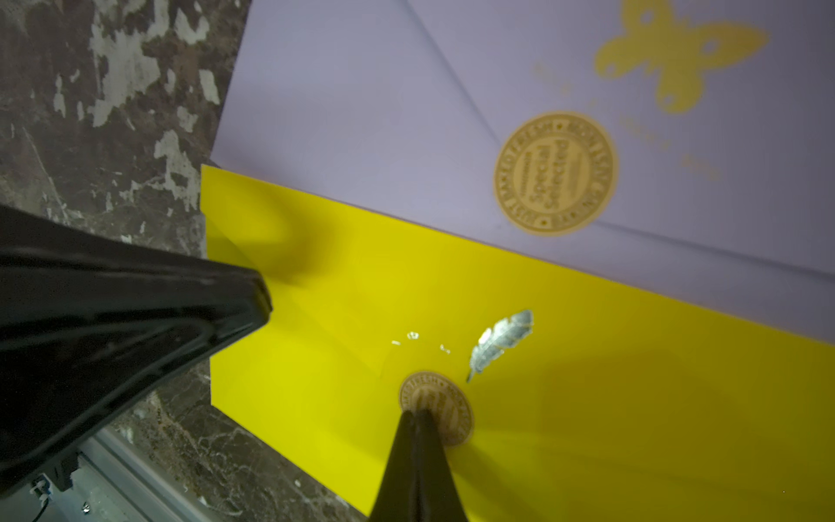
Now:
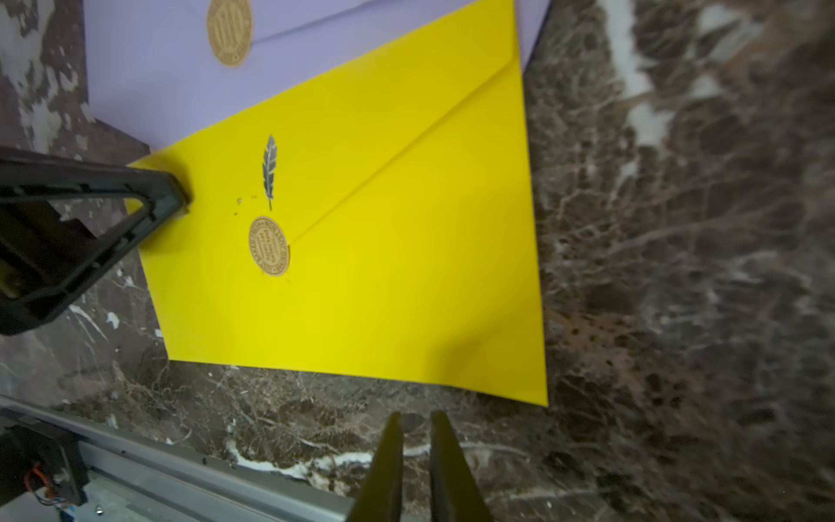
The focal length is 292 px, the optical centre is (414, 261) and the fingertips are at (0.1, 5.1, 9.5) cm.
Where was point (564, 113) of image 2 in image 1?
out of view
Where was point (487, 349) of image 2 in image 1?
out of view
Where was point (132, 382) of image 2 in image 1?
[171, 417]
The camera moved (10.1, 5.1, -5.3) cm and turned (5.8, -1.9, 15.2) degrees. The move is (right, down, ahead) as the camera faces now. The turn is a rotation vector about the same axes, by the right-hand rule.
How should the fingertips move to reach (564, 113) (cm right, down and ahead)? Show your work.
Match in image 1: out of view, so can't triangulate
Estimated depth ≈ 8.1 cm
Right of the camera ≈ 4.2 cm
Down from the camera ≈ -3.8 cm
Offset = (right, down, depth) - fingertips = (4.2, -3.8, 8.1) - (0.1, 5.1, 9.5) = (4.1, -8.9, -1.4) cm
Is that point where the fingertips would close? no
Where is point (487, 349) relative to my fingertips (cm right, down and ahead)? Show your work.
Match in image 1: out of view, so can't triangulate
Estimated depth ≈ 10.2 cm
Right of the camera ≈ 2.6 cm
Down from the camera ≈ 2.9 cm
Offset = (right, down, depth) - fingertips = (2.6, 2.9, 10.2) - (0.1, 5.1, 9.5) = (2.5, -2.2, 0.7) cm
Is that point where the fingertips would close? no
